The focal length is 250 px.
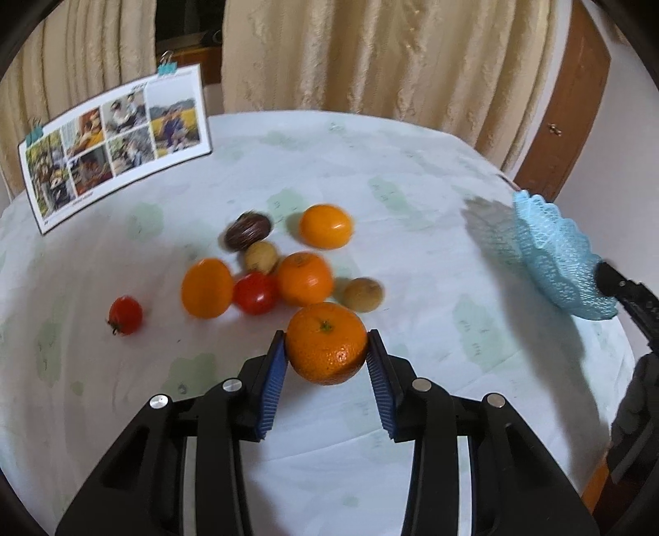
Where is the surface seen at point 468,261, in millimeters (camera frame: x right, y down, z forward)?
(145, -11, 231)

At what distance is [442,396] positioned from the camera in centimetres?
6.7

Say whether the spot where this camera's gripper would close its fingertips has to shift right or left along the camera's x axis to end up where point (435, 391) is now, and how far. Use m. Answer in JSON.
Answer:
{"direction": "right", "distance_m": 0.036}

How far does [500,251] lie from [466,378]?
0.178 m

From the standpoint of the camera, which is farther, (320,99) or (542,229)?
(320,99)

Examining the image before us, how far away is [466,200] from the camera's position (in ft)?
1.036

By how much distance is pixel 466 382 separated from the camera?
15.1 cm

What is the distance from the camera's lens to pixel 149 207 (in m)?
0.224

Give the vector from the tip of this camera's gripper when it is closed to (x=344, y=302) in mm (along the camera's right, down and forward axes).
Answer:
(12, -13, 45)

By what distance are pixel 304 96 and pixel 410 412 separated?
0.637 metres

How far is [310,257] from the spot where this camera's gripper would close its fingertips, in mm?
58

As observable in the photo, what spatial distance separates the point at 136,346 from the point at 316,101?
29.28 inches

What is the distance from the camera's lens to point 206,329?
15.3 cm

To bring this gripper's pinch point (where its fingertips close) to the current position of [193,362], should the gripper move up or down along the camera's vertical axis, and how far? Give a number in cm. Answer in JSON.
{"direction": "down", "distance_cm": 2.2}

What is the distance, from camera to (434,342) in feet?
0.558

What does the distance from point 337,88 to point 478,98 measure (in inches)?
20.88

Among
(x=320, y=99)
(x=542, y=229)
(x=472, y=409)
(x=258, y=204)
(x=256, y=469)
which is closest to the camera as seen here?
(x=472, y=409)

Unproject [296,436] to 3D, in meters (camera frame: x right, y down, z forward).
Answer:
(-0.017, 0.093, 0.121)

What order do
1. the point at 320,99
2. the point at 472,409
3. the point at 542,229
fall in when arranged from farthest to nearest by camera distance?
the point at 320,99, the point at 542,229, the point at 472,409

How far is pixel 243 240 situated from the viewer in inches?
7.05

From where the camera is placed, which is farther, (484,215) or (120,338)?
(484,215)

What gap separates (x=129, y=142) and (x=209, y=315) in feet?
0.910

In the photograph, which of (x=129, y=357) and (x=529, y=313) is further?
(x=529, y=313)

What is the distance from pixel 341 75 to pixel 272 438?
2.426 feet

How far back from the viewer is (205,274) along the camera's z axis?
0.482ft

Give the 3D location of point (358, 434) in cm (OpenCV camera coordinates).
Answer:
(1.9, 9.5, 12.6)

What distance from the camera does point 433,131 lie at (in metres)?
0.498
